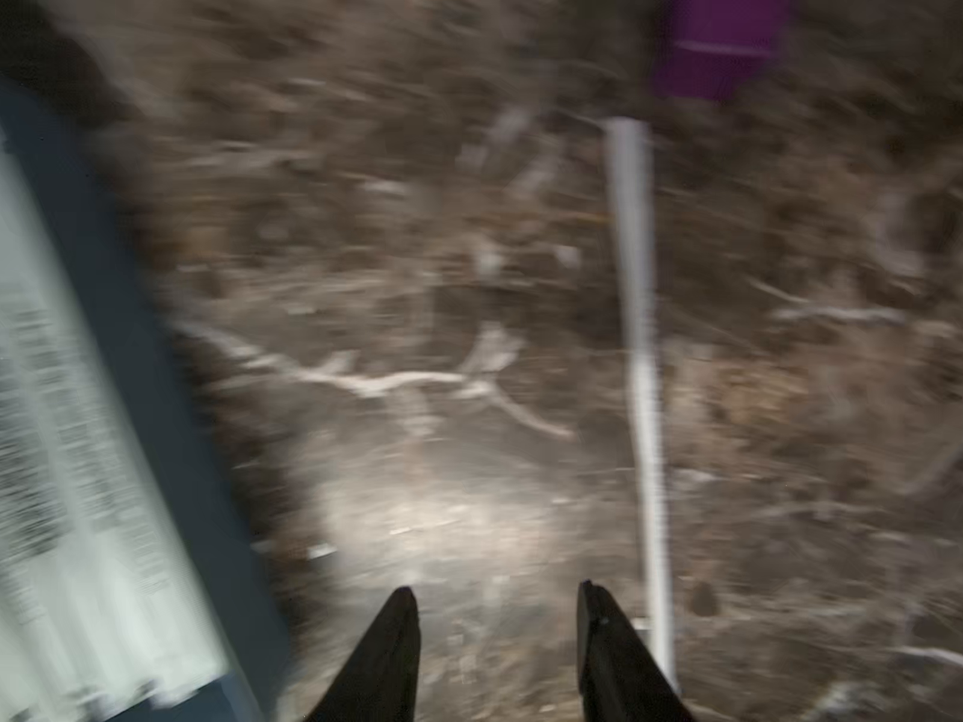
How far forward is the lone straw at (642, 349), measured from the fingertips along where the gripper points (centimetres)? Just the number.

8.8

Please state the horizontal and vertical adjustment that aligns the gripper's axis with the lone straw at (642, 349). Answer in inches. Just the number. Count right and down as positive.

2.3, -0.8

